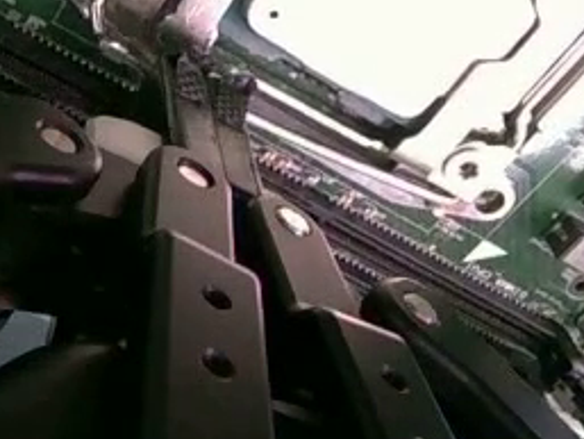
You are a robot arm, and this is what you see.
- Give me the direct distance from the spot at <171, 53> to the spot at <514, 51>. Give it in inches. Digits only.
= 2
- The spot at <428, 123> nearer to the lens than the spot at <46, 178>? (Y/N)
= N
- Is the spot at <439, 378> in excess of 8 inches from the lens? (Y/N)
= N
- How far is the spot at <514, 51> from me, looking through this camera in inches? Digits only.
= 6
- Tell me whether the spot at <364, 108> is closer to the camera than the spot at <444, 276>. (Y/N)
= Y
